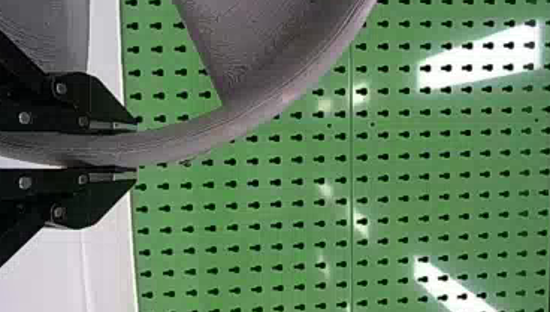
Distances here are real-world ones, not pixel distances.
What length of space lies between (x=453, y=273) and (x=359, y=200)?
290 millimetres

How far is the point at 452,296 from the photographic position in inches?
30.43

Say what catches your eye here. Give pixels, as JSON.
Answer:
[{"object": "wheel", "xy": [247, 118]}]

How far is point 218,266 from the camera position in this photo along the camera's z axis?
728mm

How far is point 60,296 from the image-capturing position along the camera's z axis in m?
0.47

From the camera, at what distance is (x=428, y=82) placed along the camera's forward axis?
2.422 ft

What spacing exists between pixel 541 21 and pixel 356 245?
663 mm

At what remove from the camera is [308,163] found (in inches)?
28.71

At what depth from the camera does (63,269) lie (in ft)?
1.55

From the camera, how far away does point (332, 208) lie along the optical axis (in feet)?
2.43

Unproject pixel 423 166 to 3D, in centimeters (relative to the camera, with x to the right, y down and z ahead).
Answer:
(34.2, 2.4, 75.1)

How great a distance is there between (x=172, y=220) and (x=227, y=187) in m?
0.14

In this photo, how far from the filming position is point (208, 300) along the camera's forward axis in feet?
2.40

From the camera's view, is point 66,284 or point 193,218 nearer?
point 66,284

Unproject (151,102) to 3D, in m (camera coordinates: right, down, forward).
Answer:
(-0.268, -0.117, 0.690)

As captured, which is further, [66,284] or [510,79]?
[510,79]

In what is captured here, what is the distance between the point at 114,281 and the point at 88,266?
0.12 m
